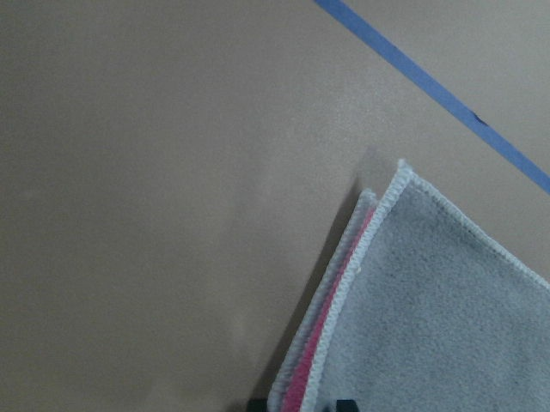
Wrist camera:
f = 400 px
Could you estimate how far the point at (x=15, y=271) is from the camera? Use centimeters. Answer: 13
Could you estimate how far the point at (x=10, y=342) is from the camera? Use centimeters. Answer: 13
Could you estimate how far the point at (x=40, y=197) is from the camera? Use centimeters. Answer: 14
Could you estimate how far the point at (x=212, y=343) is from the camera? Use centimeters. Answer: 16
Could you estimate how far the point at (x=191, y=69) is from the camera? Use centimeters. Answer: 16
